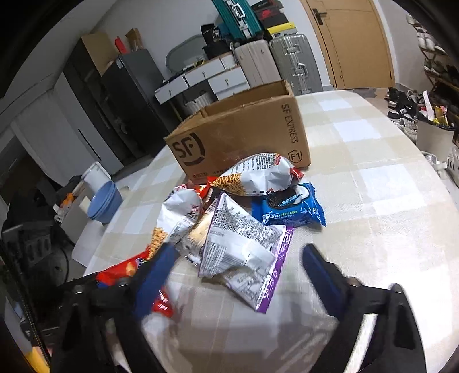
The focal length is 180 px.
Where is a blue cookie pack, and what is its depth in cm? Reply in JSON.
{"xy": [290, 209], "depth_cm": 16.5}
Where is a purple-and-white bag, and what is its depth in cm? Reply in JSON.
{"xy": [244, 252], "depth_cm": 13.7}
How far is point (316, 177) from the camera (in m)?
0.22
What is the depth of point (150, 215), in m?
0.34
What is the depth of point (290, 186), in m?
0.18
